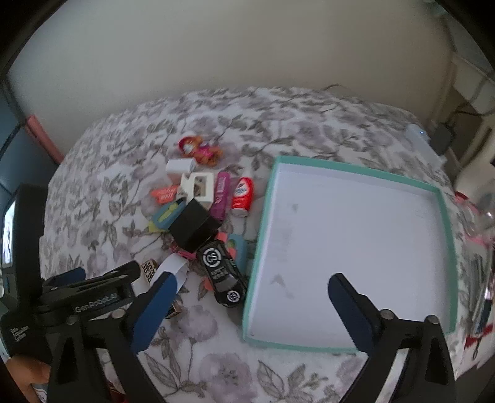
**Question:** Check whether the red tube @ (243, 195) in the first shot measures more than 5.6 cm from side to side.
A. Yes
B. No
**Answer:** B

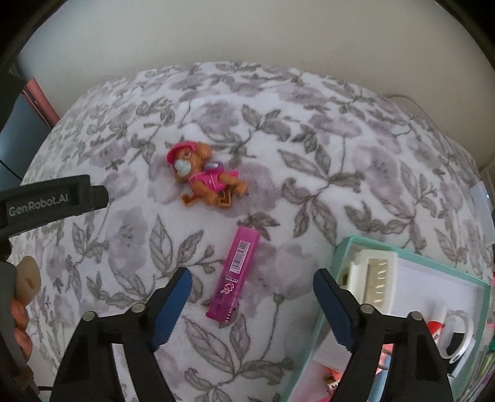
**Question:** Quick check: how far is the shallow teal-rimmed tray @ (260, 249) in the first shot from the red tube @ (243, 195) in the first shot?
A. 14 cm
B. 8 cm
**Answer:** B

